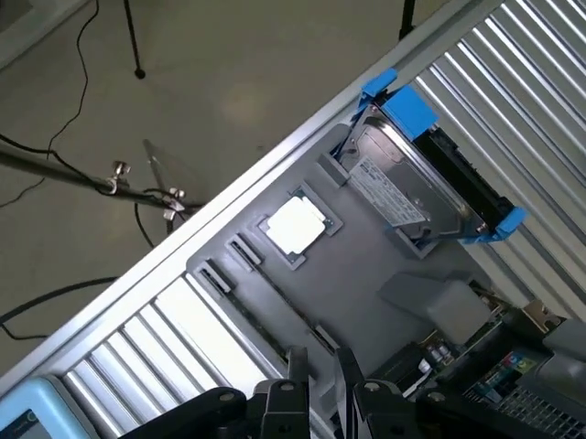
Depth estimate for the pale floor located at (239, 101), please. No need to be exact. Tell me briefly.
Close to 124 centimetres.
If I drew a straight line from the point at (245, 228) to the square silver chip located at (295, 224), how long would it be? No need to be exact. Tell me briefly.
Roughly 5 centimetres.
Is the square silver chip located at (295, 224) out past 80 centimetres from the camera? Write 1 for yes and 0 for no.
0
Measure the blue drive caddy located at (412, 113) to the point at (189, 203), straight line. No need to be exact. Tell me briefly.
73 centimetres
